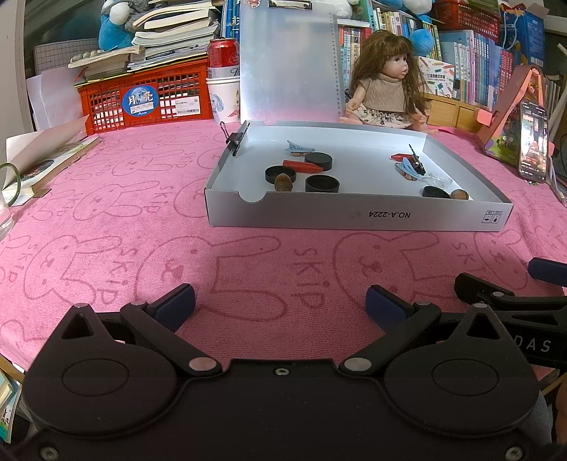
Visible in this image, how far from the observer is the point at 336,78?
0.505 metres

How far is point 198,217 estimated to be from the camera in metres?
0.227

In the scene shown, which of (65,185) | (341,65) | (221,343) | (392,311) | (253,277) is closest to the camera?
(392,311)

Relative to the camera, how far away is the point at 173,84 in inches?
20.06

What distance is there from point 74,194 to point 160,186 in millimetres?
138

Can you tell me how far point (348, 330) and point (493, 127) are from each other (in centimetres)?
57.4

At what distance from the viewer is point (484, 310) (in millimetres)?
72

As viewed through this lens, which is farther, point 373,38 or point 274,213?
point 373,38

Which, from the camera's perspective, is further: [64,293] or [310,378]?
[64,293]

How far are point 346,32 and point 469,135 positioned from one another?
41.1 centimetres

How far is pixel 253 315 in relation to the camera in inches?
5.82

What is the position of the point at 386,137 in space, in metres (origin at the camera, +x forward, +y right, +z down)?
(0.381, 0.165, -0.137)

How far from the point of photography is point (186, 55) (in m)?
0.454

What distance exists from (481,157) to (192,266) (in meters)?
0.570

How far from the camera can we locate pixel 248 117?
1.620 feet

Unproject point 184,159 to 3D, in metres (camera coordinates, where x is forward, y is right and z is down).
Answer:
(0.341, -0.134, -0.089)

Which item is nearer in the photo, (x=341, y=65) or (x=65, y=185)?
(x=65, y=185)

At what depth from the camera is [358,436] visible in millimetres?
37

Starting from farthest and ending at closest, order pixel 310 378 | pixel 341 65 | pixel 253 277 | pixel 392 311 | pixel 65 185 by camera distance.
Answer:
pixel 341 65, pixel 65 185, pixel 253 277, pixel 392 311, pixel 310 378

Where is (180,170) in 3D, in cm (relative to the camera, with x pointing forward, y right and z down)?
(31.0, -12.6, -6.6)

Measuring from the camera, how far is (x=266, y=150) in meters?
0.350

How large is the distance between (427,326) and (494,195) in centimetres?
25.1

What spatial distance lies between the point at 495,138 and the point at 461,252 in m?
0.434
